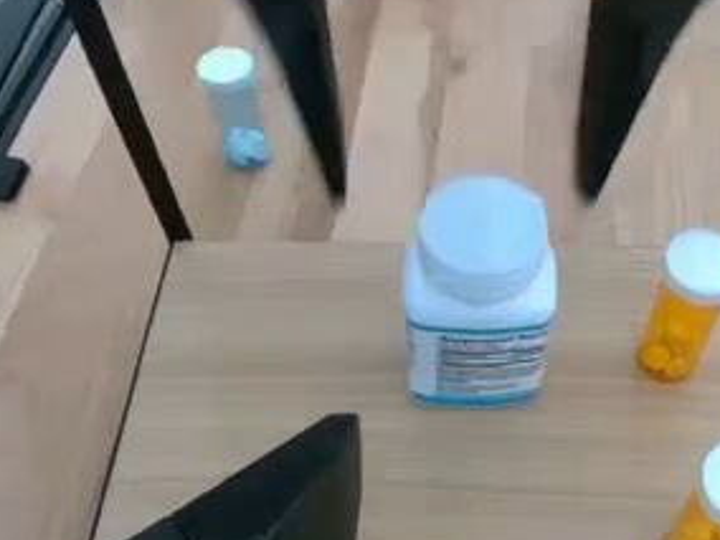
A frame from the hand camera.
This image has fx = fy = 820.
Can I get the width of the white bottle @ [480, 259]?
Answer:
2in
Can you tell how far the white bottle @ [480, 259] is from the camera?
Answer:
9in
